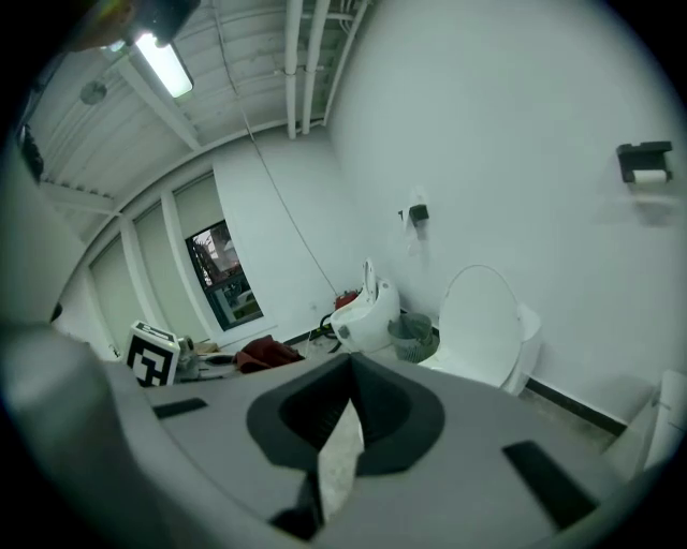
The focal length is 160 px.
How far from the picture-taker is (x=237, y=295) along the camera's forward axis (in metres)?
2.02

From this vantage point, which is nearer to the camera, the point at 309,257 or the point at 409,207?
the point at 409,207

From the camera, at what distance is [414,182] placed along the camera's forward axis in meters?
0.94

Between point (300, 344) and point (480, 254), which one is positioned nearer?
point (480, 254)

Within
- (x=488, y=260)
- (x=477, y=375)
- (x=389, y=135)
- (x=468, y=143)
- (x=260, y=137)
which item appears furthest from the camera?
(x=260, y=137)

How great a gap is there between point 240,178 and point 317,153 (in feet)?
3.39

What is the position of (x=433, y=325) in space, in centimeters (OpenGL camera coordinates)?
(72.6, -44.9, -129.0)

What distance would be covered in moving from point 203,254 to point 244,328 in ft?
3.99

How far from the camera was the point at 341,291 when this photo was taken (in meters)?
2.09

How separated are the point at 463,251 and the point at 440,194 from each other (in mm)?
350

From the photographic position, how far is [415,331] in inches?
48.10

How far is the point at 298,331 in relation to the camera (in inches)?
79.80

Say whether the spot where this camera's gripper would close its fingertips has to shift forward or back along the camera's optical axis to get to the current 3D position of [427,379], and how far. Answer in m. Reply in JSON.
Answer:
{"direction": "back", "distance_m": 0.038}

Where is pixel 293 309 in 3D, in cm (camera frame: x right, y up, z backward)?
(-71.9, -45.2, -198.5)

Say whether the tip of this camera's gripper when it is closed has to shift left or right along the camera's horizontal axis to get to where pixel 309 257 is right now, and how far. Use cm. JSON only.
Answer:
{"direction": "left", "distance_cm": 49.0}

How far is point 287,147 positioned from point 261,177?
0.53 m

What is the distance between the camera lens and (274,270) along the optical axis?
1886mm

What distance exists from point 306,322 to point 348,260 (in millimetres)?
982

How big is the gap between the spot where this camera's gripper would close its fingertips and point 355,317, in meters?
1.30

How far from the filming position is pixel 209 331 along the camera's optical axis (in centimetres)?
181.3

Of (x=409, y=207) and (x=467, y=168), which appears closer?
(x=467, y=168)

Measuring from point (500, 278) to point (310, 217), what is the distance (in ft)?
6.34

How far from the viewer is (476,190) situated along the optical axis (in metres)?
0.60

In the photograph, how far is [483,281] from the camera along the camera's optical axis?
449 mm

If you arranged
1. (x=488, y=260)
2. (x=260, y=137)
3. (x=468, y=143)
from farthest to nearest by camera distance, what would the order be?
(x=260, y=137), (x=488, y=260), (x=468, y=143)

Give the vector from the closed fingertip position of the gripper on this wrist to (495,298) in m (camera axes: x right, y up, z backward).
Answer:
(0.469, -0.025, -0.303)

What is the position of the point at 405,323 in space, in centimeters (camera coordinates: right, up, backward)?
(46.7, -41.5, -129.6)
